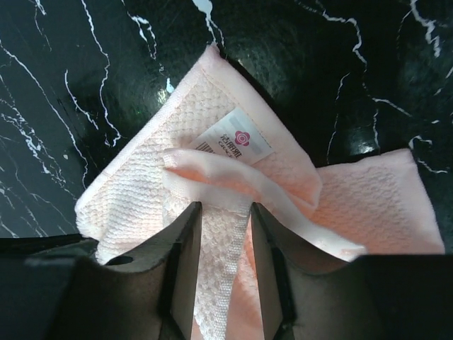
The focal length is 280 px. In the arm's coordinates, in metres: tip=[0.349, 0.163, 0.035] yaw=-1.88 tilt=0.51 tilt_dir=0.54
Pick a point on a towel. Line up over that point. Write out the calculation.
Towel: at (216, 149)
Spot straight below the gripper: (226, 209)
Error right in the image ≈ -0.012 m
Error up in the image ≈ 0.027 m
Image right, in the arm's axes = (cos(yaw), sin(yaw)) = (cos(-1.88), sin(-1.88)) = (-0.304, -0.953)
Image up, in the arm's axes = (-sin(yaw), cos(yaw)) = (0.953, -0.304)
Move = error right × image right + error up × image up = -0.012 × (-0.304, -0.953) + 0.027 × (0.953, -0.304) = (0.029, 0.003) m
Goal = tip + move = (0.349, 0.163) + (0.029, 0.003) = (0.378, 0.166) m
Distance to move = √(0.029² + 0.003²) = 0.029 m
Already lined up (within 0.02 m)? 0.029 ≥ 0.02, so no
